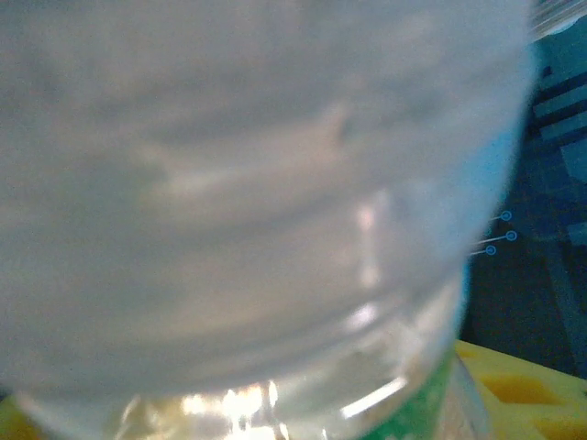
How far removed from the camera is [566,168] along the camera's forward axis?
569mm

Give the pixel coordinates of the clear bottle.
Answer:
(257, 184)

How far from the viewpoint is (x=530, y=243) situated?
0.596m

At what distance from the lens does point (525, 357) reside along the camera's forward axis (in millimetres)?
587

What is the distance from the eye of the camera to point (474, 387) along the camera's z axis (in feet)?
0.217

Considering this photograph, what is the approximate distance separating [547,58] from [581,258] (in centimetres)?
33.7

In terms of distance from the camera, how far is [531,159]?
1.985ft

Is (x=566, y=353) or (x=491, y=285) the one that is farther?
(x=491, y=285)

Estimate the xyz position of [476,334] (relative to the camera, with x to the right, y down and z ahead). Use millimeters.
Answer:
(334, 209, 646)

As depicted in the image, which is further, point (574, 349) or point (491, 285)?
point (491, 285)

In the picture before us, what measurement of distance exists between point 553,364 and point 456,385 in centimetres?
65.6

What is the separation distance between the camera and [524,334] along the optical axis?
59.2cm

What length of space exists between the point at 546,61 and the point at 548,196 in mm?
230

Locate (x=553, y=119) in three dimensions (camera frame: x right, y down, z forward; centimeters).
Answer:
(43.2, -16.6, 58.6)

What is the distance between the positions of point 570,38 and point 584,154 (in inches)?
7.69

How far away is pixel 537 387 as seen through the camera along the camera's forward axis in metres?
0.065

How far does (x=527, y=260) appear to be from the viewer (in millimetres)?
598
